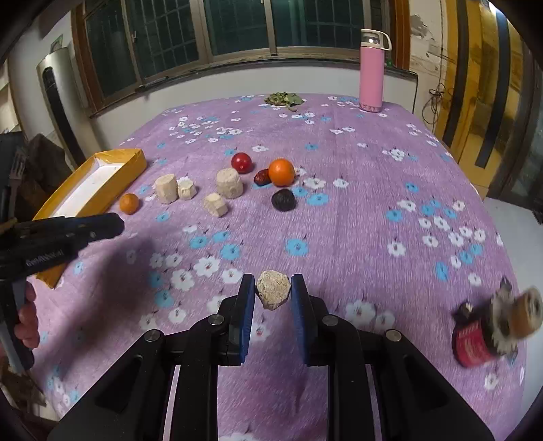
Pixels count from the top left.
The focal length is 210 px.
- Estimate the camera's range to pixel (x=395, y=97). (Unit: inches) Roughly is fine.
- Around 39 inches.
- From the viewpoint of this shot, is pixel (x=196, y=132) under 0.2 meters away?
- No.
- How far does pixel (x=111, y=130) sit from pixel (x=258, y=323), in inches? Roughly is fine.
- Around 88 inches.
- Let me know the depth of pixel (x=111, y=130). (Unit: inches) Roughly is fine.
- Around 57 inches.
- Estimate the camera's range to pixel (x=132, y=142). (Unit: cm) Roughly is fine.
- Around 48 centimeters.
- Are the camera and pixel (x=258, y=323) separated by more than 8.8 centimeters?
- Yes.
